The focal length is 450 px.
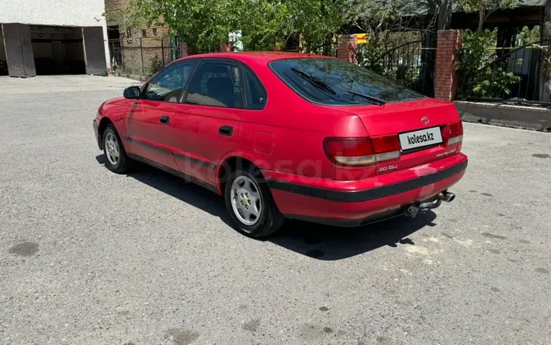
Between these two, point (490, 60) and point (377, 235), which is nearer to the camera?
point (377, 235)

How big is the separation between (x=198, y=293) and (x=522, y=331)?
6.87 feet

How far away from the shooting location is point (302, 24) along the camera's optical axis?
12882 mm

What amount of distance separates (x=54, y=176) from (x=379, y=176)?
451 centimetres

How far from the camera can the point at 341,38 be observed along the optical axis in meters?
12.8

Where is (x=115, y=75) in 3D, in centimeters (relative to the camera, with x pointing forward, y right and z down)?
(2833, -992, -602)

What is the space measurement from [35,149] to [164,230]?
457 centimetres

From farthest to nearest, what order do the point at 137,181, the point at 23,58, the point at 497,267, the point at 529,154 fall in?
the point at 23,58
the point at 529,154
the point at 137,181
the point at 497,267

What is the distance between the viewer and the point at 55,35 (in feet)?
108

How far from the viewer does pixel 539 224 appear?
14.5 ft

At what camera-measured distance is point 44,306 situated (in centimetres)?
303

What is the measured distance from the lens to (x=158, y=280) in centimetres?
337

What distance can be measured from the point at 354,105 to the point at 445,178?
1.08m

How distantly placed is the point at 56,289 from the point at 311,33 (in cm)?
1121

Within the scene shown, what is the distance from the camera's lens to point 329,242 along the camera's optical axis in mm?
4031

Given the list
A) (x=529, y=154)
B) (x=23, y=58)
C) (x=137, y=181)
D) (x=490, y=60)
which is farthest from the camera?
(x=23, y=58)

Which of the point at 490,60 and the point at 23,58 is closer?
the point at 490,60

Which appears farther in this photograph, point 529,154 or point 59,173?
point 529,154

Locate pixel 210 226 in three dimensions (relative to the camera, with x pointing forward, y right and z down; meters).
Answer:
(4.37, -0.62, 0.52)

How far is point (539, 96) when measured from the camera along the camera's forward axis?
10.4 metres

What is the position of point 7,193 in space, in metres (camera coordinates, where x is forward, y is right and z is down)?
(5.31, -3.10, 0.24)

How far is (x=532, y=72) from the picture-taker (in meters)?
12.0

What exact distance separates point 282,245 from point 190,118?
1548 millimetres
